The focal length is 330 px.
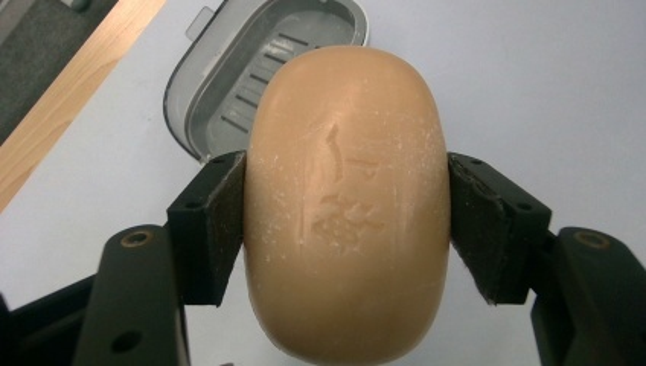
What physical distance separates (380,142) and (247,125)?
0.13m

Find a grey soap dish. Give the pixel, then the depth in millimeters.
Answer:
(252, 72), 208 millimeters

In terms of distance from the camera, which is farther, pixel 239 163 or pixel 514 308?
pixel 514 308

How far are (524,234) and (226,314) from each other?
0.19m

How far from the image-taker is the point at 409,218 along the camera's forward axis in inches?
3.27

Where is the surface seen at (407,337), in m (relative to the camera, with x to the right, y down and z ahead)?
(0.022, 0.040, 0.086)

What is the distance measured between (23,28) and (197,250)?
1444mm

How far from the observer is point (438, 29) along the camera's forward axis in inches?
8.94

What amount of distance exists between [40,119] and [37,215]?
9.9 centimetres

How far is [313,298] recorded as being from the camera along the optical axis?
8.0 cm

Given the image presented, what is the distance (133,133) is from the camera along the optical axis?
9.71 inches

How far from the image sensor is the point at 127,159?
243 mm

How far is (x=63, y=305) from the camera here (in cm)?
6.6

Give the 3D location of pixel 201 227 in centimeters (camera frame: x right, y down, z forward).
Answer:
(-2.7, 1.0, 7.3)

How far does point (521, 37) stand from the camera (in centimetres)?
21.9

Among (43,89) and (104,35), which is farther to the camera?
(43,89)

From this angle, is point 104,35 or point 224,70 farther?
point 104,35

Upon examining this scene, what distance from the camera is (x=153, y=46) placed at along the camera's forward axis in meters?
0.26
